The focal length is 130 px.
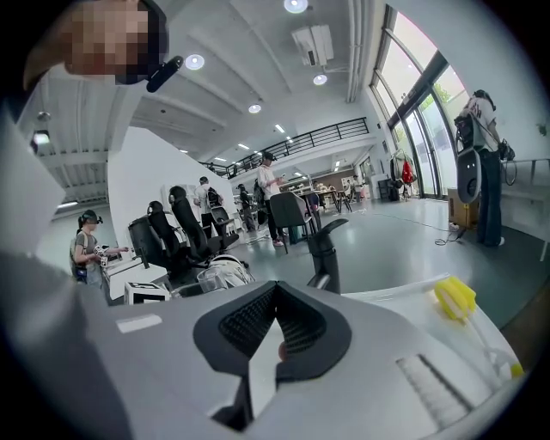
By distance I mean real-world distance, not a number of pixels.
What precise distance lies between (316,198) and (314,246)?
251.9cm

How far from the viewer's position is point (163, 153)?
105.90 inches

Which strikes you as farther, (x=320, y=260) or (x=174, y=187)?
(x=174, y=187)

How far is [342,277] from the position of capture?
1.01 metres

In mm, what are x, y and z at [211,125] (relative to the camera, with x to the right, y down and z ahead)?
(-3566, -5007, 5723)

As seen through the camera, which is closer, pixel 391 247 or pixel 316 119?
pixel 391 247

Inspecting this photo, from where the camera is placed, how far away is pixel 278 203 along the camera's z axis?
4.933ft

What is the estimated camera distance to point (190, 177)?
3.49 meters

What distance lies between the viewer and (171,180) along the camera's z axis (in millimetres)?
2884

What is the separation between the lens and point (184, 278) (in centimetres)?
148.8

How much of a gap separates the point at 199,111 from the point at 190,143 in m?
2.52

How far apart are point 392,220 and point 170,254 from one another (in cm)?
353.0

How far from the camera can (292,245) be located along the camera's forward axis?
204.0cm

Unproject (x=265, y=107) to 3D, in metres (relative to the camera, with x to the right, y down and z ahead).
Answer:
(-0.621, -5.507, 5.313)

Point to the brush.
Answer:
[455, 299]

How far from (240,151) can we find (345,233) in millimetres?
7833

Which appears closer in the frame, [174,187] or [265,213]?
[174,187]

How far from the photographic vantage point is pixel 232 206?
5.12 meters
